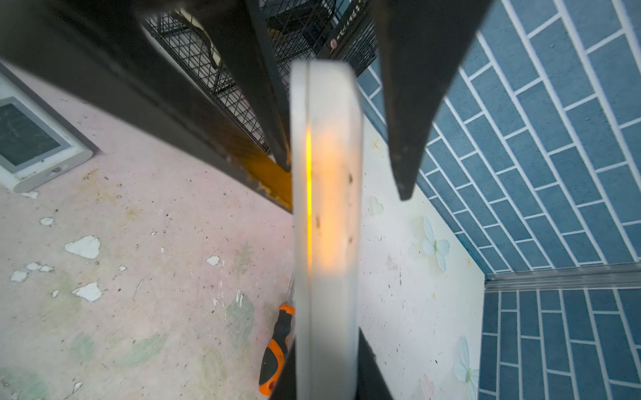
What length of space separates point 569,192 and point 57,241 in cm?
72.6

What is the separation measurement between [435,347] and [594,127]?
16.85 inches

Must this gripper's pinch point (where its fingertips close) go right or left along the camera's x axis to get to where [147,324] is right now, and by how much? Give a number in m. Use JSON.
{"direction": "left", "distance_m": 0.158}

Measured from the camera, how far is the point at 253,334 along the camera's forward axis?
24.8cm

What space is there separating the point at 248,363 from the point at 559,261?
0.687 meters

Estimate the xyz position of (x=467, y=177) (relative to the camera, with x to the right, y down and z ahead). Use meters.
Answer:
(0.316, -0.068, 0.507)

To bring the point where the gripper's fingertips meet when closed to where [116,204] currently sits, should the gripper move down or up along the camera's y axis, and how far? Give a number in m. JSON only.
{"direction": "up", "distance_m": 0.055}

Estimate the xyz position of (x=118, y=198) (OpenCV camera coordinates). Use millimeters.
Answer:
(-196, -10, 214)

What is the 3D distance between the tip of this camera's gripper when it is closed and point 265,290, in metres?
0.191

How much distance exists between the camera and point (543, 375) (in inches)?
18.43

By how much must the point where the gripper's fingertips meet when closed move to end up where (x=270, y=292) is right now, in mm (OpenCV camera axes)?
(-65, 42, 176)

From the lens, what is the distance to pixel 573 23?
30.4 cm

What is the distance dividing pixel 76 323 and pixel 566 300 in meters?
0.837

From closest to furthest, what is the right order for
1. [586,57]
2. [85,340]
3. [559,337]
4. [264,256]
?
[85,340] < [264,256] < [586,57] < [559,337]

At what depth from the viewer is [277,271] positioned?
28.3cm

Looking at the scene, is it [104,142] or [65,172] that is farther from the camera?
[104,142]

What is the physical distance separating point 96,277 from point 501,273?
0.818 m

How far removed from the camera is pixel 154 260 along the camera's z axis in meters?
0.216

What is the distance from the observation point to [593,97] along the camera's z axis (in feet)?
1.105

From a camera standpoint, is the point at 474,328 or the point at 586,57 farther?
the point at 474,328

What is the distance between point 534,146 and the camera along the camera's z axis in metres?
0.409

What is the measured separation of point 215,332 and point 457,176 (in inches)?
21.08

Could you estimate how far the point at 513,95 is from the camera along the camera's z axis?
38.0cm

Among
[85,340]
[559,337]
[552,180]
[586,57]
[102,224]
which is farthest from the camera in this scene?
[559,337]

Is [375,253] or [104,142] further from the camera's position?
[375,253]

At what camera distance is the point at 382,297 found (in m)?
0.375

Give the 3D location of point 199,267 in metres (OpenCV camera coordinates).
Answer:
(-0.132, 0.056, 0.236)
